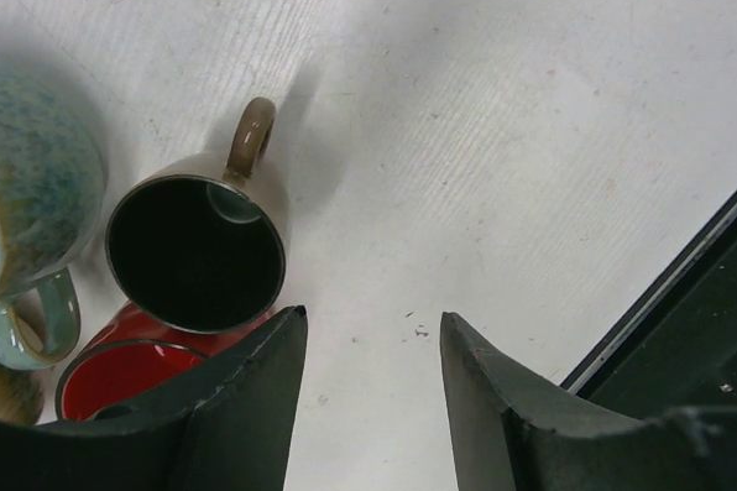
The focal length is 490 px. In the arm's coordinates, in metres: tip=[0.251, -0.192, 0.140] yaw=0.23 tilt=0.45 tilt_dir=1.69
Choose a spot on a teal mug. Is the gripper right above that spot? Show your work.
Teal mug: pixel (50, 178)
Where the gripper would land: (369, 198)
Error right in the picture ≈ -0.128 m
Error up in the picture ≈ 0.028 m
Picture right, in the arm's axes = (cos(yaw), sin(yaw)) = (cos(0.23), sin(0.23)) = (0.974, 0.228)
Picture up, in the arm's axes = (-sin(yaw), cos(yaw)) = (-0.228, 0.974)
Move = error right × picture right + error up × picture up = -0.128 × (0.974, 0.228) + 0.028 × (-0.228, 0.974) = (-0.131, -0.002) m
Goal = tip + move = (0.251, -0.192) + (-0.131, -0.002) = (0.120, -0.194) m
Distance to move = √((-0.131)² + (-0.002)²) = 0.131 m
Lined up (within 0.02 m)? 0.131 ≥ 0.02, so no
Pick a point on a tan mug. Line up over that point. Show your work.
Tan mug: pixel (195, 238)
Where the gripper would land: (369, 198)
Error right in the picture ≈ -0.086 m
Error up in the picture ≈ -0.012 m
Picture right, in the arm's axes = (cos(yaw), sin(yaw)) = (cos(0.23), sin(0.23)) = (0.974, 0.228)
Picture up, in the arm's axes = (-sin(yaw), cos(yaw)) = (-0.228, 0.974)
Move = error right × picture right + error up × picture up = -0.086 × (0.974, 0.228) + (-0.012) × (-0.228, 0.974) = (-0.081, -0.031) m
Goal = tip + move = (0.251, -0.192) + (-0.081, -0.031) = (0.170, -0.223) m
Distance to move = √((-0.081)² + (-0.031)²) = 0.087 m
Already lined up (within 0.02 m)? 0.087 ≥ 0.02, so no
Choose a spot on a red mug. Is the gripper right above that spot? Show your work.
Red mug: pixel (137, 351)
Where the gripper would land: (369, 198)
Error right in the picture ≈ -0.095 m
Error up in the picture ≈ -0.036 m
Picture right, in the arm's axes = (cos(yaw), sin(yaw)) = (cos(0.23), sin(0.23)) = (0.974, 0.228)
Picture up, in the arm's axes = (-sin(yaw), cos(yaw)) = (-0.228, 0.974)
Move = error right × picture right + error up × picture up = -0.095 × (0.974, 0.228) + (-0.036) × (-0.228, 0.974) = (-0.084, -0.057) m
Goal = tip + move = (0.251, -0.192) + (-0.084, -0.057) = (0.167, -0.249) m
Distance to move = √((-0.084)² + (-0.057)²) = 0.102 m
Lined up (within 0.02 m)? 0.102 ≥ 0.02, so no
